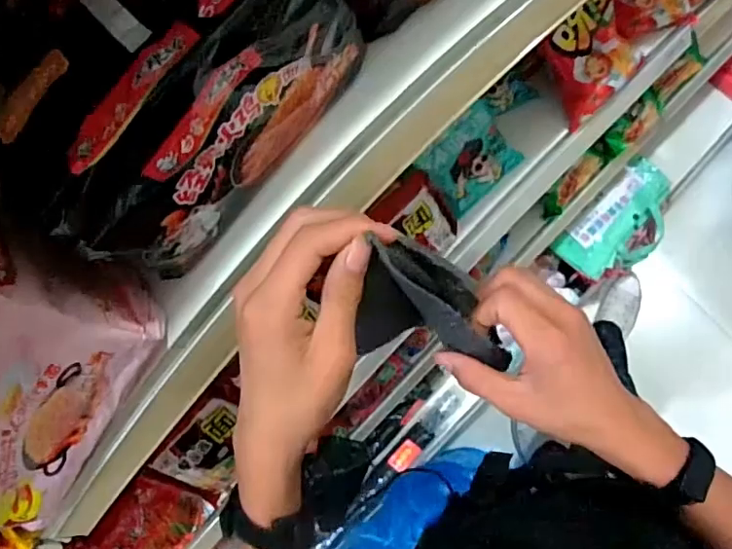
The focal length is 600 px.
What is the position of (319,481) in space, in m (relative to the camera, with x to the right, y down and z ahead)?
(-0.033, 0.131, 0.365)

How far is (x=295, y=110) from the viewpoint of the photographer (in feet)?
1.193

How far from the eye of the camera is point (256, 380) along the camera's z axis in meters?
0.298

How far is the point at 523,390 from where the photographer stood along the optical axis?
35.5 cm

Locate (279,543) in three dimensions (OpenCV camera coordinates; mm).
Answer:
(-58, 160, 333)

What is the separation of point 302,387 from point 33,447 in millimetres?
197

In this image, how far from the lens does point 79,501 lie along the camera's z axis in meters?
0.404

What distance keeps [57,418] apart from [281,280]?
0.186 metres

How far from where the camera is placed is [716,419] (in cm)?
114.4

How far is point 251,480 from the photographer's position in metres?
0.324

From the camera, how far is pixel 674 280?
1.284 m

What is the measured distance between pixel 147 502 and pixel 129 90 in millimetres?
542

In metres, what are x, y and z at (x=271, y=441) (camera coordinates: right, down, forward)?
(-0.053, 0.088, 0.309)

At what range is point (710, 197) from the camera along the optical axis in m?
1.230

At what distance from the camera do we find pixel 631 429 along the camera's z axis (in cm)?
34.2
